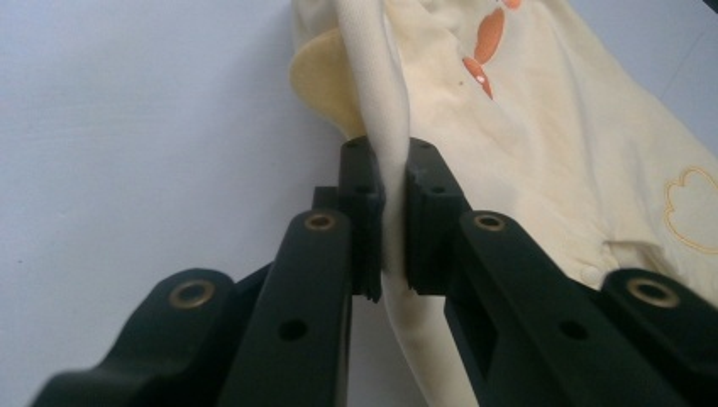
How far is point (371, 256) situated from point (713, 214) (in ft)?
1.007

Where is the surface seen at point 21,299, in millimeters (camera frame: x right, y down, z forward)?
(-119, 33, 128)

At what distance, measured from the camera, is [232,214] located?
0.161m

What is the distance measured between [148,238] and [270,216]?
0.049 metres

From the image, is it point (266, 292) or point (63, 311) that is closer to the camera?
point (266, 292)

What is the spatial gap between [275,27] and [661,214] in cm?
27.9

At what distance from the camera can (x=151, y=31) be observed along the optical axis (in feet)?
0.589

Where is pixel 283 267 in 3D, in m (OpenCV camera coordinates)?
(-0.014, 0.011, 0.067)

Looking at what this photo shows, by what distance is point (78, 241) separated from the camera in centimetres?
13.9

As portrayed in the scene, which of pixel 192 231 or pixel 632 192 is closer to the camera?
pixel 192 231

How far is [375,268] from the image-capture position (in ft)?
0.314

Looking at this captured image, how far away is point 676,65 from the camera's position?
0.326m

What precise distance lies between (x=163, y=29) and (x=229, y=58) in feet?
0.111

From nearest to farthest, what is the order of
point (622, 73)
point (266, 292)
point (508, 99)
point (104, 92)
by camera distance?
1. point (266, 292)
2. point (104, 92)
3. point (508, 99)
4. point (622, 73)

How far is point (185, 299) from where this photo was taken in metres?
0.062

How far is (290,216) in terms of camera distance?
16.9 cm

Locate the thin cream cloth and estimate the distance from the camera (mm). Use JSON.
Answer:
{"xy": [390, 204], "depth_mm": 102}

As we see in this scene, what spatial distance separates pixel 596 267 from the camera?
21.4cm
